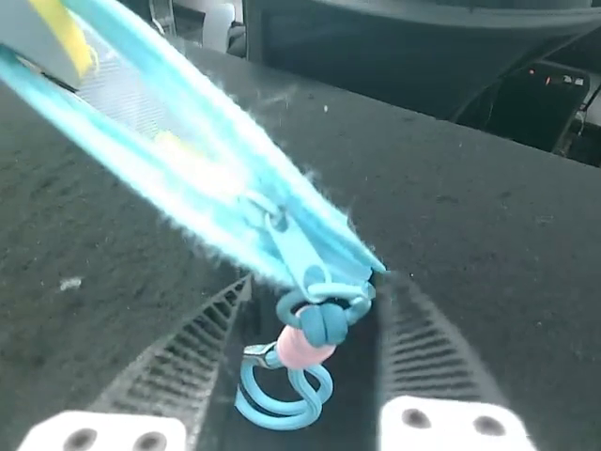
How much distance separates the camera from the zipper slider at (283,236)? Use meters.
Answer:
About 0.119 meters.
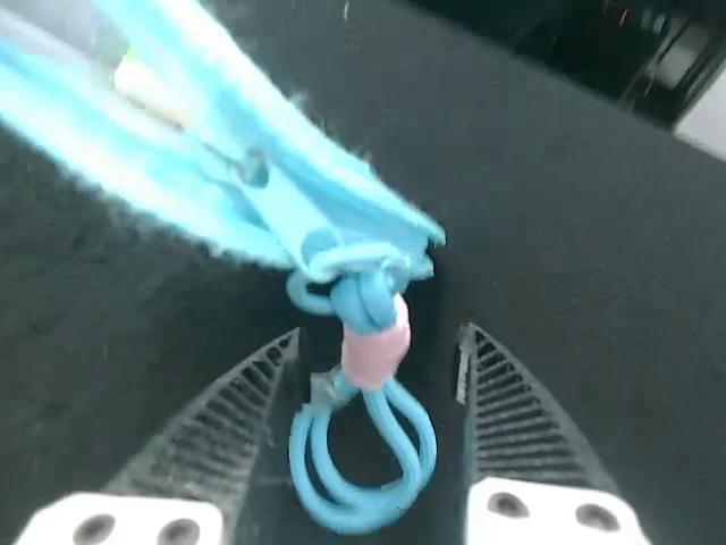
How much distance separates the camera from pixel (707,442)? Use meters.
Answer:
About 0.235 meters.
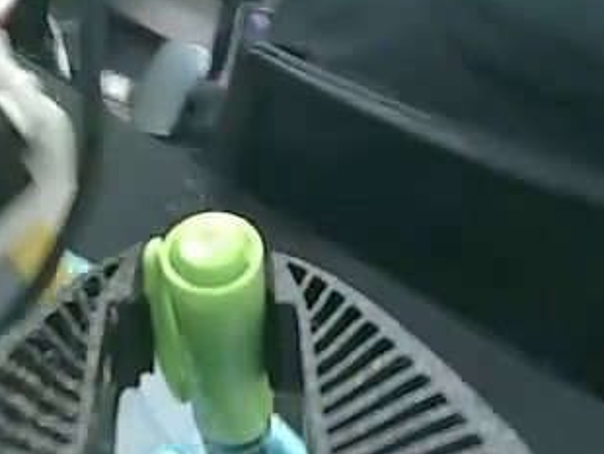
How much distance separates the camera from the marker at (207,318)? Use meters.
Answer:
About 0.119 meters.
